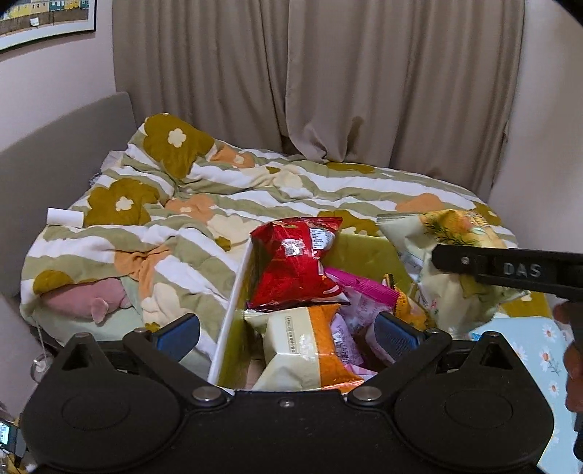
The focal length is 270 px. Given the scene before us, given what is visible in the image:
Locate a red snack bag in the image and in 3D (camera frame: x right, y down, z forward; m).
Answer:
(295, 270), at (0.007, 0.017, 0.270)

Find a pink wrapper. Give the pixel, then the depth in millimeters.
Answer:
(361,288), 302 millimeters

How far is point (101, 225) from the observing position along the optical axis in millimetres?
651

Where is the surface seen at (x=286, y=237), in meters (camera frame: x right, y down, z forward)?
(-0.001, -0.015, 0.280)

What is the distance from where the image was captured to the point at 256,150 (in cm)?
130.7

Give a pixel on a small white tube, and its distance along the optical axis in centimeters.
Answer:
[65, 218], 62.2 centimeters

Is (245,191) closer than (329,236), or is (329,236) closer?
(329,236)

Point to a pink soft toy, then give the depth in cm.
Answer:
(91,301), 55.1 cm

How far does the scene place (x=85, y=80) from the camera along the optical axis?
2.693ft

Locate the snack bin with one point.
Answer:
[233,292]

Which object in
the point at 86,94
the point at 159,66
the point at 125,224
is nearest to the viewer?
the point at 125,224

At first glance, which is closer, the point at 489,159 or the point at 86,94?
the point at 86,94

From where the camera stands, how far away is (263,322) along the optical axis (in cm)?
26.2

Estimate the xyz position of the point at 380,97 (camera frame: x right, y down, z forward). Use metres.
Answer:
(0.434, -0.733, 1.076)

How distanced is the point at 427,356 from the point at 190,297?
0.578m

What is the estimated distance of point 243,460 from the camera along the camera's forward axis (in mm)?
40

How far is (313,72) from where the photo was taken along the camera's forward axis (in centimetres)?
101.9

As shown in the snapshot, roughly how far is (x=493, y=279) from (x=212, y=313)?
54.2 cm

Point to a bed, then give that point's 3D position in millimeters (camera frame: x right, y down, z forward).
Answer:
[226, 190], at (-231, -234, 981)

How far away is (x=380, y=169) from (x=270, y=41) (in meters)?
0.806

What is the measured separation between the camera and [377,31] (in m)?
0.857

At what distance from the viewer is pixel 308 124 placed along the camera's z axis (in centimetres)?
116.8

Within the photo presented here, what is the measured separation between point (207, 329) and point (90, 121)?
1072mm
